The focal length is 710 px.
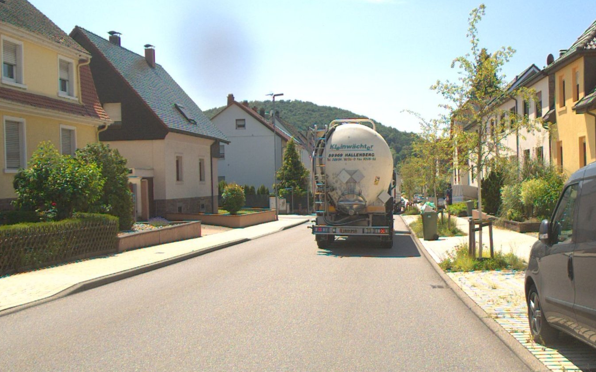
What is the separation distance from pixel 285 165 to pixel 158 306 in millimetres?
56115

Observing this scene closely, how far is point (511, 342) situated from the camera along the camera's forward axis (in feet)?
25.0

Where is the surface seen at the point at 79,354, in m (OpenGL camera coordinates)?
(-2.24, -1.66, -7.46)

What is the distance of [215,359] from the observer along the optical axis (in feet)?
22.8

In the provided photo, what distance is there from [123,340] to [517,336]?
4414 mm

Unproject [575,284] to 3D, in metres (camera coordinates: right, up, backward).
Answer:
(2.50, -0.85, -6.25)

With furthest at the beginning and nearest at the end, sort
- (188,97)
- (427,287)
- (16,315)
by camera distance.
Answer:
(188,97)
(427,287)
(16,315)

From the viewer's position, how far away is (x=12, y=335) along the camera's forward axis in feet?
28.5

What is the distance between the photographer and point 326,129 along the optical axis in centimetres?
2157

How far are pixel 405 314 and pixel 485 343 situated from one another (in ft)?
6.92

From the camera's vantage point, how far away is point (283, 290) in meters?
12.6

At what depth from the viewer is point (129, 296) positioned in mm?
12052

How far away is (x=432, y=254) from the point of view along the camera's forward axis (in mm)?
20107

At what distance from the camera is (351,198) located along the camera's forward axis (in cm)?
2079

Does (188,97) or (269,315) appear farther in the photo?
(188,97)

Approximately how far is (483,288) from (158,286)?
19.6 ft

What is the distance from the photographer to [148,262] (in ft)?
57.4

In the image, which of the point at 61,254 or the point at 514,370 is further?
the point at 61,254

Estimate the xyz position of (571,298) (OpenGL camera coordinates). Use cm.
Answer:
(243, -96, -618)

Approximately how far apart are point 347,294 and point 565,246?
568 cm

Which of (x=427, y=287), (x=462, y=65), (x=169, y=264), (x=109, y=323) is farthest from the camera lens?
(x=169, y=264)

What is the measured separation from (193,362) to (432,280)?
26.5 ft

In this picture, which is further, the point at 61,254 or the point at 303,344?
the point at 61,254
